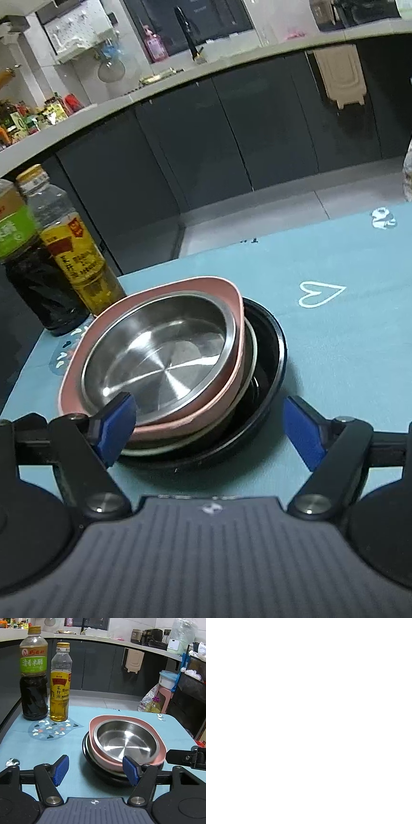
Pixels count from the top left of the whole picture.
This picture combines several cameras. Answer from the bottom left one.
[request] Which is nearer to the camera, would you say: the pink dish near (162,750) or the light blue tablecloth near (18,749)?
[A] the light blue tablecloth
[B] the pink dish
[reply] [B]
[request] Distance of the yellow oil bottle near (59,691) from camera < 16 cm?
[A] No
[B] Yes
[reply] [A]
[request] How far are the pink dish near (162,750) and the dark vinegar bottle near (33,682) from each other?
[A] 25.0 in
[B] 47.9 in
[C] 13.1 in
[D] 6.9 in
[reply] [C]
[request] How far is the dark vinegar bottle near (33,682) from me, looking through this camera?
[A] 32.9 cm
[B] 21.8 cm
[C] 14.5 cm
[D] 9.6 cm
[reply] [A]
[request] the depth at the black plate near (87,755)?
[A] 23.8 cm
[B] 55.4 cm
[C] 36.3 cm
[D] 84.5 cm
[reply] [A]
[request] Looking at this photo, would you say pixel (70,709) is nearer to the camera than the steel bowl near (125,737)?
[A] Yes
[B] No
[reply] [B]
